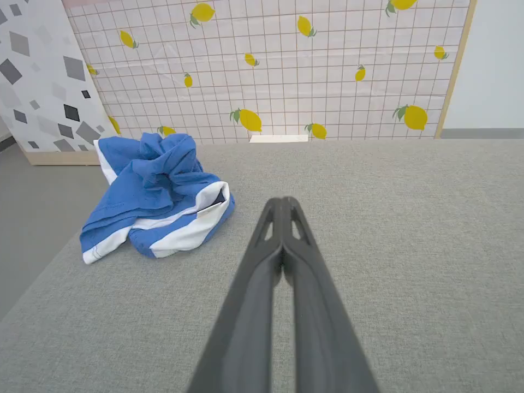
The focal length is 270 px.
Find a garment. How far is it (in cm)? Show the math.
Position in the image: (158, 199)
Edge pixels: (149, 134), (160, 257)
Size in the image = sqrt((160 - 149)^2 + (257 - 134)^2) = 123 px
Physical size ≈ 14.5 cm
Distance from the camera = focal length * physical size / size in the image = 270 * 14.5 / 123 = 31.8 cm
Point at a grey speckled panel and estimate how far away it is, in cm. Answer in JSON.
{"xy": [21, 70], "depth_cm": 97.7}
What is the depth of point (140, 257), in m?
0.301
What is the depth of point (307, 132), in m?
0.994
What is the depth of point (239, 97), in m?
0.947
